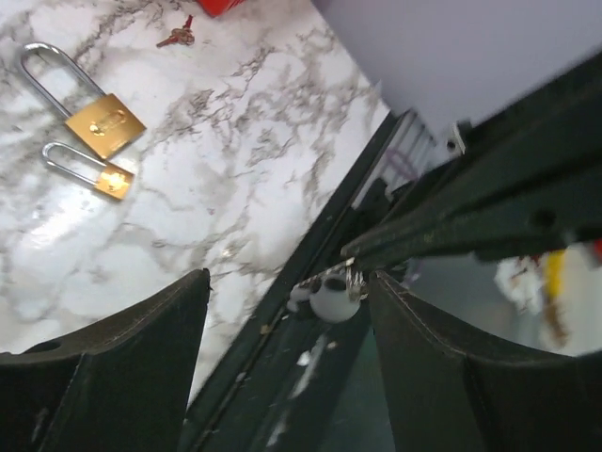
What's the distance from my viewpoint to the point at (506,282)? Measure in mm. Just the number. 793
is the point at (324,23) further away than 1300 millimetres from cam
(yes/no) no
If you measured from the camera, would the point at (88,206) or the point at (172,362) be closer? point at (172,362)
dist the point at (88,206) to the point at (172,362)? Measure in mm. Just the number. 276
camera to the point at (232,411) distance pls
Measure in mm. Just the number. 367
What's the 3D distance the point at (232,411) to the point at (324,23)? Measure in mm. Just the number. 599
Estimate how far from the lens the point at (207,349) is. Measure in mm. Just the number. 365
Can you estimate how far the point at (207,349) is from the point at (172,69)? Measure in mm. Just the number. 311
